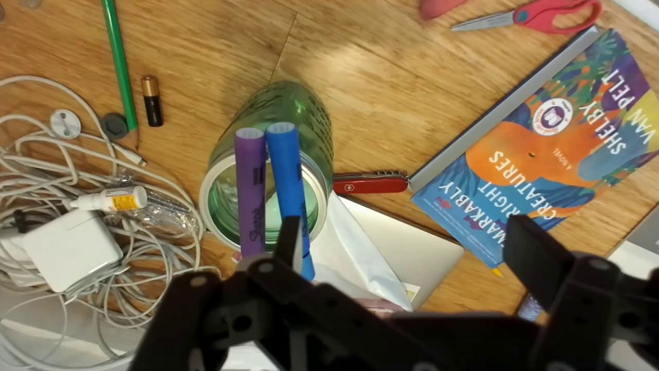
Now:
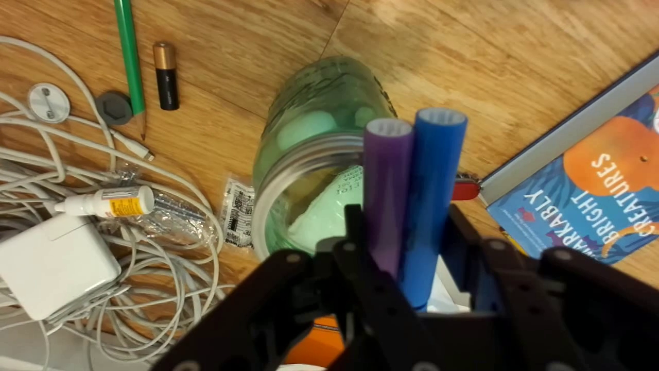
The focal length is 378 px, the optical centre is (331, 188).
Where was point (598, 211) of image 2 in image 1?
[503, 198]
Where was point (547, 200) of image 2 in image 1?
[458, 190]
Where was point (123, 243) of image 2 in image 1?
[124, 233]
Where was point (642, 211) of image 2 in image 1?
[541, 198]
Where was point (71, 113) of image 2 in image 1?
[82, 131]
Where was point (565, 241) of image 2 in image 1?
[481, 224]
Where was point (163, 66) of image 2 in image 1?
[149, 94]
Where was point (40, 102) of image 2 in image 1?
[59, 123]
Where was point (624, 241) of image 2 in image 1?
hidden
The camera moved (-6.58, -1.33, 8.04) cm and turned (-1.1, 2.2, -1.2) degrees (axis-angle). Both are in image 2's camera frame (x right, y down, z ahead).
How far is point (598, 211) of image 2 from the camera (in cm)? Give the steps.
Match in image 1: (503, 198)
Lens distortion: small
Without the rotation = (503, 198) rotated by (1.1, -2.2, 1.2) degrees = (486, 194)
Disparity in x = 486 - 598 = -112 px
Pixels from centre = 486 - 331 = 155 px
Depth = (focal length * move right - pixels from centre * move ahead) / disparity = (378 * (-6.58) - 155 * 8.04) / (-112) = (-2487.24 - 1246.2) / (-112) = -3733.44 / (-112) = 33.3 cm
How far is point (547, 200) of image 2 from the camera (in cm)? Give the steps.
Match in image 1: (458, 190)
Lens distortion: small
Without the rotation = (458, 190) rotated by (1.1, -2.2, 1.2) degrees = (442, 185)
Disparity in x = 442 - 547 = -105 px
Pixels from centre = 442 - 331 = 111 px
Depth = (focal length * move right - pixels from centre * move ahead) / disparity = (378 * (-6.58) - 111 * 8.04) / (-105) = (-2487.24 - 892.44) / (-105) = -3379.68 / (-105) = 32.2 cm
